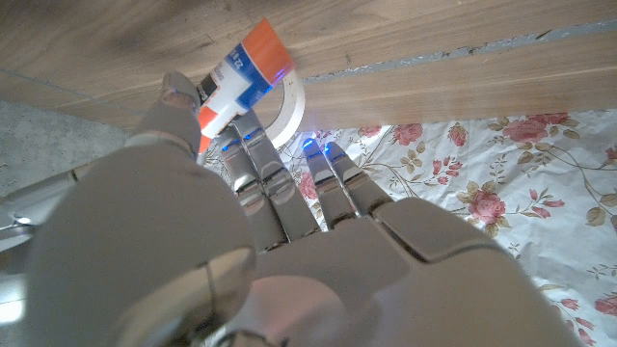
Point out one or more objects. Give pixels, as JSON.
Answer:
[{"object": "glue stick", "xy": [239, 75]}]

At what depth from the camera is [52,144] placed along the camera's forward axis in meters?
0.546

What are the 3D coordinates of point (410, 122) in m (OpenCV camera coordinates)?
(0.241, -0.116, 0.489)

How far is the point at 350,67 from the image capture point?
0.962 ft

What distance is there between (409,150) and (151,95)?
550 mm

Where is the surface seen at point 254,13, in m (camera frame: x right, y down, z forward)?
(-0.049, -0.148, 0.212)

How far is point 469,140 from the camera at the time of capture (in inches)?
17.62

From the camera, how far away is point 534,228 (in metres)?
0.382

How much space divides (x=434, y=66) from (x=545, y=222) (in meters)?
0.338

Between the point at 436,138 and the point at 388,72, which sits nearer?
the point at 388,72

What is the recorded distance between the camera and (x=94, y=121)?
62.2cm

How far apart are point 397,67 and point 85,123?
2.625 feet

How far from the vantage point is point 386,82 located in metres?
0.324

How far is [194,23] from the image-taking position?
0.229 metres

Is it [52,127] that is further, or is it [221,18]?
[52,127]

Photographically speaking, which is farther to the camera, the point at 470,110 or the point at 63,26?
the point at 470,110

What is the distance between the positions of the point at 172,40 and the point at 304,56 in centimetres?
15.8

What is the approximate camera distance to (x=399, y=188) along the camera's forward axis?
1.611 ft
